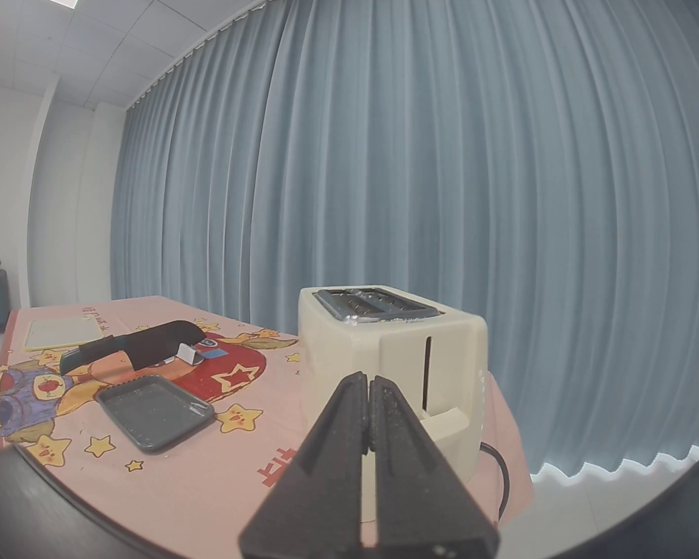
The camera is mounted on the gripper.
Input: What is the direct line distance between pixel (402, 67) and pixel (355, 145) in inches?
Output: 17.1 in
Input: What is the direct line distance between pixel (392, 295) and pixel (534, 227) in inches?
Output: 30.9 in
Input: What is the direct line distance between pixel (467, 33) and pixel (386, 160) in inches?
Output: 28.3 in
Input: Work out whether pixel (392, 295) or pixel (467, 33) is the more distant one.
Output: pixel (467, 33)
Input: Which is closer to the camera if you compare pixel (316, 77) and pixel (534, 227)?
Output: pixel (534, 227)
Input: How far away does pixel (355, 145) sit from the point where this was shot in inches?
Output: 40.6 in
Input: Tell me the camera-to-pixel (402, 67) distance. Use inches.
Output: 35.1 in
